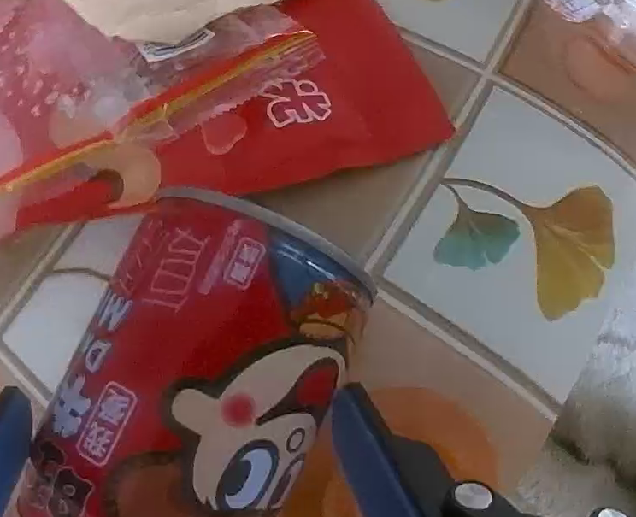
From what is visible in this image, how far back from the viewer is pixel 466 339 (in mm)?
163

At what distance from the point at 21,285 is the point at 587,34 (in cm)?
26.3

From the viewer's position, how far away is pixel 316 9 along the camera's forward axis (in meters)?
0.205

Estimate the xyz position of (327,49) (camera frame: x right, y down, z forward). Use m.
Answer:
(0.007, -0.082, 0.197)

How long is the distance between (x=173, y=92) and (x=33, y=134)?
0.177ft

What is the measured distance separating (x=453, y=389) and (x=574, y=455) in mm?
83

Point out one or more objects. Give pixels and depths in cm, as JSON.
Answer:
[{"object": "tiled table", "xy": [505, 137], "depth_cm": 18.5}, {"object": "pink snack bag", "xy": [2, 121], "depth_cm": 16.6}, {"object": "red cartoon-printed can", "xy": [194, 402], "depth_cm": 9.0}, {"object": "red packet", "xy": [319, 96], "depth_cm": 19.0}]

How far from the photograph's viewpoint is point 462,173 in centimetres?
18.1

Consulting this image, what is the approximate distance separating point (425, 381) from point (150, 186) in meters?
0.110

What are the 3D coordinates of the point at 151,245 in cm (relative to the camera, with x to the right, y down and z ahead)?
(-3.4, -0.3, 10.3)

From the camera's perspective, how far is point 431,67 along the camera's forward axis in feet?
0.645

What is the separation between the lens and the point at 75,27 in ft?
0.585

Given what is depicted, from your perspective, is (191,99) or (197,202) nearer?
(197,202)

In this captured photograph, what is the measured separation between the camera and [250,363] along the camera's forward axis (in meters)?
0.096

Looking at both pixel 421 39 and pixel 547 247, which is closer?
pixel 547 247

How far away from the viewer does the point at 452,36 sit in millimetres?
201

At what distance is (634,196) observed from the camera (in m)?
0.176

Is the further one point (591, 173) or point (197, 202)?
point (591, 173)
